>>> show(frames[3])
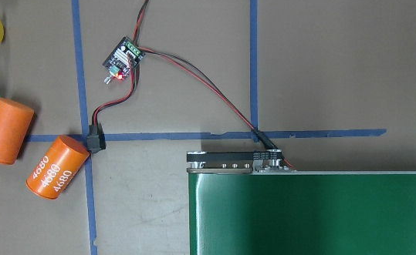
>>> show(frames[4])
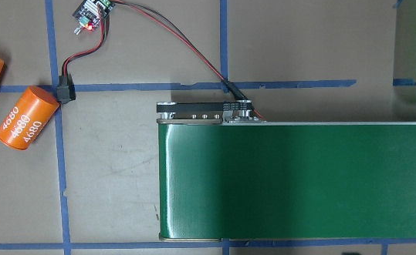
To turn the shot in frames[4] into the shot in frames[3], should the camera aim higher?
Yes

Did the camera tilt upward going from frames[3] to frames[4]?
No

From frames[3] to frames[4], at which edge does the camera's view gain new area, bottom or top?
Bottom

